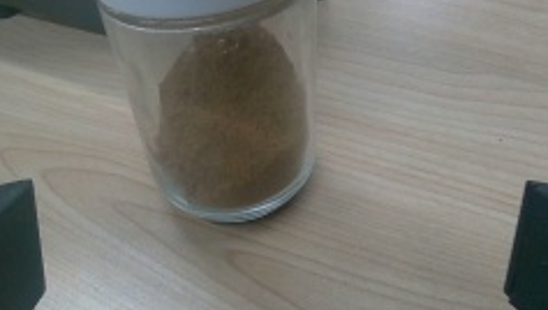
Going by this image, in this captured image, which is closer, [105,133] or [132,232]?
[132,232]

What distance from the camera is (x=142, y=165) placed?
189 mm

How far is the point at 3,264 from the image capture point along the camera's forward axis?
0.253 ft

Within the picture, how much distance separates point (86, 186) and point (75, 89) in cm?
6.9

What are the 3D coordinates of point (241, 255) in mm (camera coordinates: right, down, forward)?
(-10, 31, 156)

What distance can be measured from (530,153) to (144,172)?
0.448 ft

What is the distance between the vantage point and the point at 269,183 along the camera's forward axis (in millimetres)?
151

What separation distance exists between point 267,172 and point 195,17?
55 mm

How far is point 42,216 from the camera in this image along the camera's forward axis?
17.2 cm

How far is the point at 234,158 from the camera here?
0.140 m

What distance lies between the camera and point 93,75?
0.781 ft

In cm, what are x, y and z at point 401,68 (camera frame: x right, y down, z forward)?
(5.4, -3.7, 22.3)

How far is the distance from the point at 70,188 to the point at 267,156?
8.4 centimetres

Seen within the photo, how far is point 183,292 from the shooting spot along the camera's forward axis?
0.147 meters

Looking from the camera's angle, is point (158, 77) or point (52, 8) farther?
point (52, 8)

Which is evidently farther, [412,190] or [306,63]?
[412,190]

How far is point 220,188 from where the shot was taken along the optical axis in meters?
0.147
